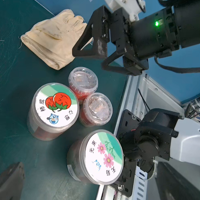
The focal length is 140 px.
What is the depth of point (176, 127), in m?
0.260
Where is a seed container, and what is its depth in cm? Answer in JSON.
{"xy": [82, 80], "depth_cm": 31.2}
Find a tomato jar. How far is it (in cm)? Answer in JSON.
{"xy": [56, 106], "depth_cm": 24.0}
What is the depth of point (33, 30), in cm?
36.9
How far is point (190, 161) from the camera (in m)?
0.245
